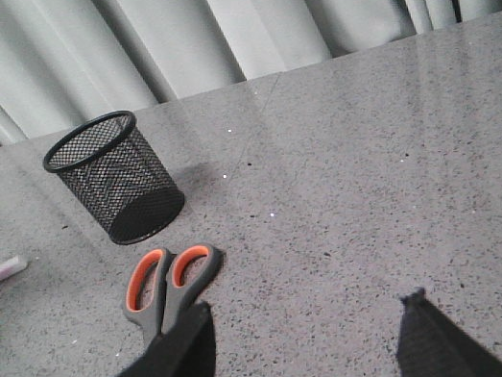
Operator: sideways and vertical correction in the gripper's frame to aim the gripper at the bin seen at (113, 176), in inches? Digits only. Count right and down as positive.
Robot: (-6.7, 2.0)
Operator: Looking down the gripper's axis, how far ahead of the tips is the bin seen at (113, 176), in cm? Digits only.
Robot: 30.5
